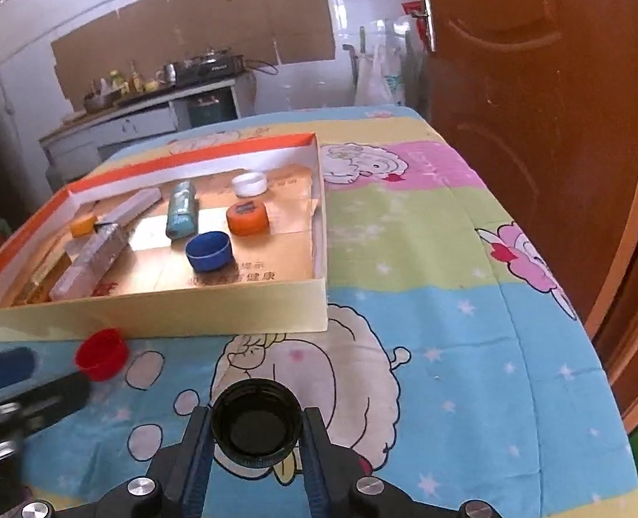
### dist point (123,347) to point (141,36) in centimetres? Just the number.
235.9

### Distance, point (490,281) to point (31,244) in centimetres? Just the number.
40.4

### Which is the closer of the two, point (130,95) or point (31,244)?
point (31,244)

